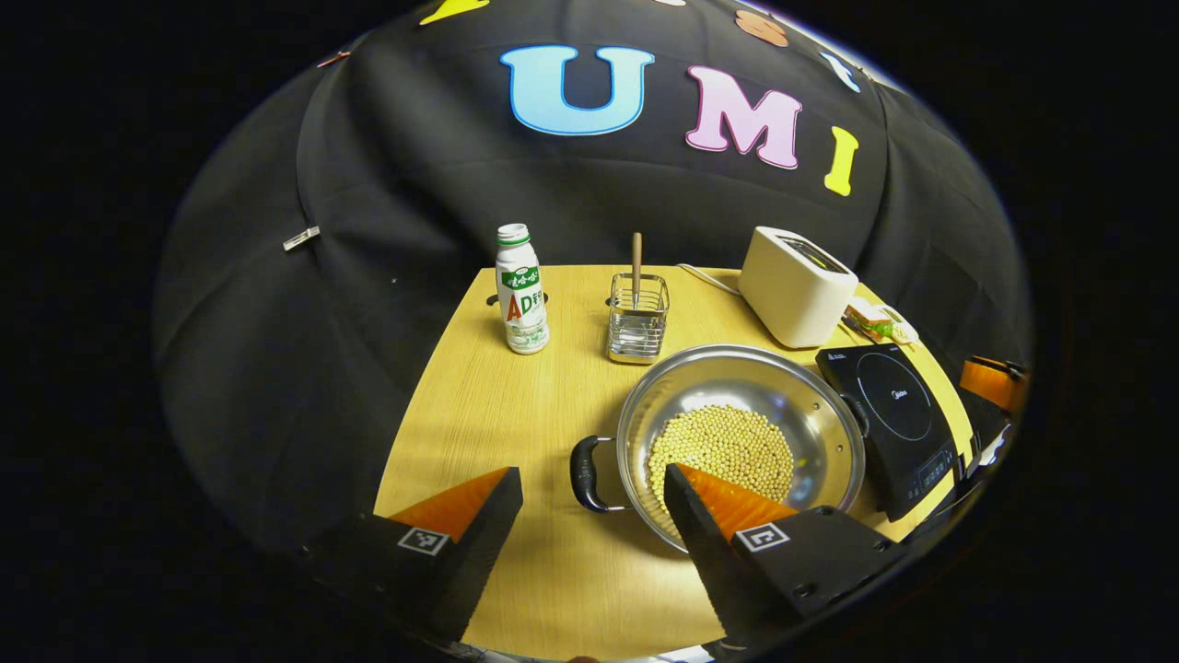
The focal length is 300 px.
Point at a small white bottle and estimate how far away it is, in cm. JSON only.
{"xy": [518, 265], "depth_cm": 33.1}
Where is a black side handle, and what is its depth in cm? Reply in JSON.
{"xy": [583, 472], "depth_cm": 20.9}
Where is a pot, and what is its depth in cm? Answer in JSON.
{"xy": [722, 374], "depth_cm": 33.2}
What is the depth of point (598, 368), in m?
0.403
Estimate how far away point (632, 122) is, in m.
0.484
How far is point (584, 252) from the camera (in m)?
0.713
